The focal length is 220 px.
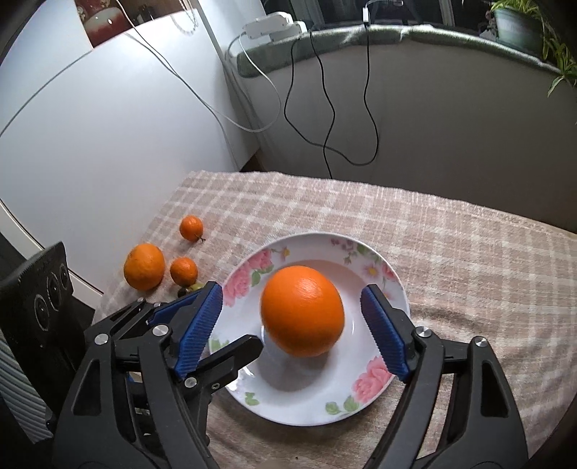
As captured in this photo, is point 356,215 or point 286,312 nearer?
point 286,312

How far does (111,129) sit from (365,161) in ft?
2.007

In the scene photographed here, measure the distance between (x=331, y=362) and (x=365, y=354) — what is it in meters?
0.031

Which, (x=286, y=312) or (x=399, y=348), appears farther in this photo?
(x=286, y=312)

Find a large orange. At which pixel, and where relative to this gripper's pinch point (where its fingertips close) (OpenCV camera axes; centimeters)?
(302, 311), offset (0.7, 1.9, 1.3)

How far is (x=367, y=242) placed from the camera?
23.5 centimetres

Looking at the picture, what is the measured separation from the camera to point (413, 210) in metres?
0.241

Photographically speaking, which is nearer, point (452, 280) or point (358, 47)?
point (452, 280)

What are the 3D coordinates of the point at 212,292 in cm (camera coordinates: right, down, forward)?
(-3.8, 3.2, 10.2)

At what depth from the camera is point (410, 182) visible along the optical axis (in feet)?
1.758

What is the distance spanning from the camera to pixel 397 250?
0.218 metres

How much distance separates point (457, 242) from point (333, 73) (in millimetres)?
409

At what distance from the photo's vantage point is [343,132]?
51.0 centimetres

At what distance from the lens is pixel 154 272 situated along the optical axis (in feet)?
0.883

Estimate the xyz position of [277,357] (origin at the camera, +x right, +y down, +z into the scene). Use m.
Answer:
(-0.012, 0.120, 0.181)

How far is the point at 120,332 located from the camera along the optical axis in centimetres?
11.7

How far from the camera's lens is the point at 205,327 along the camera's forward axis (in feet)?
0.285

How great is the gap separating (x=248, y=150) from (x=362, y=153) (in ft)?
1.149
